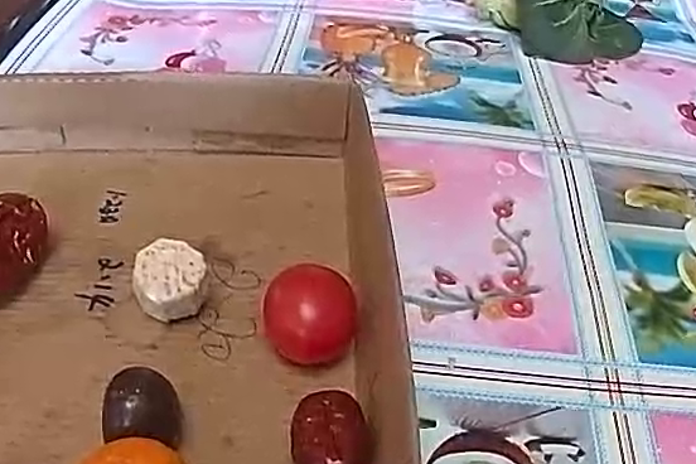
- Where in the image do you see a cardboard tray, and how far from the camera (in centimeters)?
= column 380, row 251, 24.2 centimeters
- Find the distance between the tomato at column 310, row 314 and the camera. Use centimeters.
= 23.4
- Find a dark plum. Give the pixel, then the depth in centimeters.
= column 143, row 405, 20.7 centimeters
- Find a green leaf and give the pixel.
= column 569, row 11
